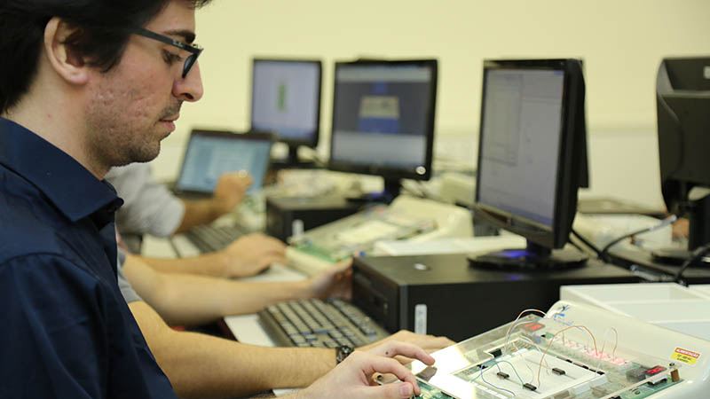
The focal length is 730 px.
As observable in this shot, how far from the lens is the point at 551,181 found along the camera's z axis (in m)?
1.39

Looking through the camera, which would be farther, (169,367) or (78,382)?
(169,367)

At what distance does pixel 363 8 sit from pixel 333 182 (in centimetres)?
163

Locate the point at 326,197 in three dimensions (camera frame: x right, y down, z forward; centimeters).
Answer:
(-10, -1, 255)

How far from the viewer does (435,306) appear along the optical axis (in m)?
1.38

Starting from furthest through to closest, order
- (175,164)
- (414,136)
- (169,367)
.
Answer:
1. (175,164)
2. (414,136)
3. (169,367)

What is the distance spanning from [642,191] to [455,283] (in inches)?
157

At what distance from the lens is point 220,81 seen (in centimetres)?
403

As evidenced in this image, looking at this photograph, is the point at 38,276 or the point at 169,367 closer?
the point at 38,276

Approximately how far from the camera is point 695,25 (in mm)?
4965

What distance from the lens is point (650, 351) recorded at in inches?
38.5

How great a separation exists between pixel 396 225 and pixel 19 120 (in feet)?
4.12

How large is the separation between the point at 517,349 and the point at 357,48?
3482mm

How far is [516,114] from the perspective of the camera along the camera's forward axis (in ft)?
5.00

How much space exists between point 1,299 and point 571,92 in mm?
994

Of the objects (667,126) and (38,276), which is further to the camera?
(667,126)

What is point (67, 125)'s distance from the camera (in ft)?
2.95

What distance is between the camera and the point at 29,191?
84 cm

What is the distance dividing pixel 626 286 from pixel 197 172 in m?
2.18

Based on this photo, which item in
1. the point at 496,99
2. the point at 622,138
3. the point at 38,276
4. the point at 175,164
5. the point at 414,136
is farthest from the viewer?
the point at 622,138

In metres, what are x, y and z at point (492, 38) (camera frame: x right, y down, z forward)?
(0.86, -1.00, 4.57)

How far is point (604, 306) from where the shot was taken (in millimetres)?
1183

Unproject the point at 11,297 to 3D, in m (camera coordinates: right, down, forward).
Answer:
(-0.35, 0.10, 0.74)
